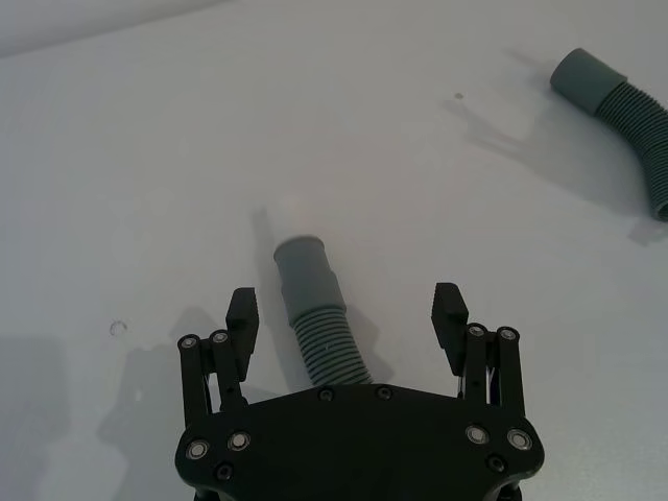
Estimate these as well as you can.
Tell me how far into the scene point 383,319 sits, measured from the camera. Measure in inches.
Answer: About 8.1 inches.
What's the camera depth reading for point 403,265? Measure in inches.
Answer: About 8.8 inches.
Does the camera see point 524,75 from a shorter distance than point 418,269? (yes/no)
Answer: No.
